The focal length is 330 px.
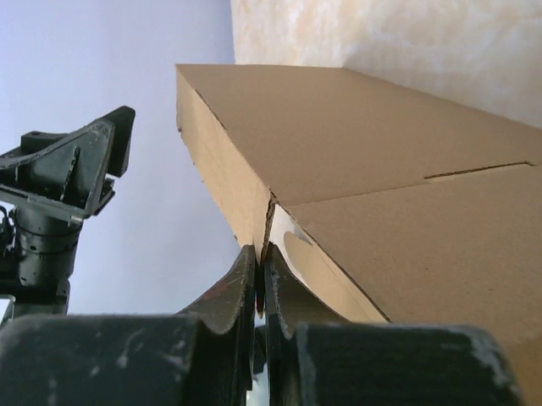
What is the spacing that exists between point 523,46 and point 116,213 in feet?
2.44

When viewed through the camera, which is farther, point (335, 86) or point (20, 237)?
point (20, 237)

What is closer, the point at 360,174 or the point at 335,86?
the point at 360,174

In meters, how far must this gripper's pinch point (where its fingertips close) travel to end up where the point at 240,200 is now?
0.03

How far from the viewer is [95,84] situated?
0.69 m

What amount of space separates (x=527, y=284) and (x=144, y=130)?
29.92 inches

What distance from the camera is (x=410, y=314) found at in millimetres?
85

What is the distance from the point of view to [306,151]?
0.512 feet

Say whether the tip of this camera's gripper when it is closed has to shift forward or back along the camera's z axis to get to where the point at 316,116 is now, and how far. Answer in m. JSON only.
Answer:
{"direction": "forward", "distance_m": 0.048}

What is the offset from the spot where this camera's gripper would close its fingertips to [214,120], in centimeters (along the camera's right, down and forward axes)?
(-2.8, -6.8, 3.8)

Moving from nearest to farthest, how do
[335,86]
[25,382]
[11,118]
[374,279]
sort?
[25,382]
[374,279]
[335,86]
[11,118]

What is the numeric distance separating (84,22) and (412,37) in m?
0.68

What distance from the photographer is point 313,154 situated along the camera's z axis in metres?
0.15

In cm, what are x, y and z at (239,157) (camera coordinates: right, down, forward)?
(-1.5, -2.2, 15.3)

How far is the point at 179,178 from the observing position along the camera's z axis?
779 mm

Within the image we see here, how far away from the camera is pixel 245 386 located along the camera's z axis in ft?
0.20

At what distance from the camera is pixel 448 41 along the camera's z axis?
0.24 metres

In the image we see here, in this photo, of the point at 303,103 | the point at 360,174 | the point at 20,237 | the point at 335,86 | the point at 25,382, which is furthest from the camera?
the point at 20,237

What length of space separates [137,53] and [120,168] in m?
0.49

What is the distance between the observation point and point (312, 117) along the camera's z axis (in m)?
0.20

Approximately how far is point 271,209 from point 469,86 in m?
0.19

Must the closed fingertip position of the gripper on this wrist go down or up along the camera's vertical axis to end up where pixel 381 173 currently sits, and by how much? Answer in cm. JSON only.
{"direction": "up", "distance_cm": 3.4}

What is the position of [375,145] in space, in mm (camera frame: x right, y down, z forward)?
(52, -30, 166)

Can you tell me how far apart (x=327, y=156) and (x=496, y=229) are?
0.07 metres

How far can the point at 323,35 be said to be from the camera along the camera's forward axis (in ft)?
1.29

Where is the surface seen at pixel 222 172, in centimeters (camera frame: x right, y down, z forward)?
(-2.7, -1.9, 18.4)

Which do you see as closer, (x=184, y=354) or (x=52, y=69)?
(x=184, y=354)
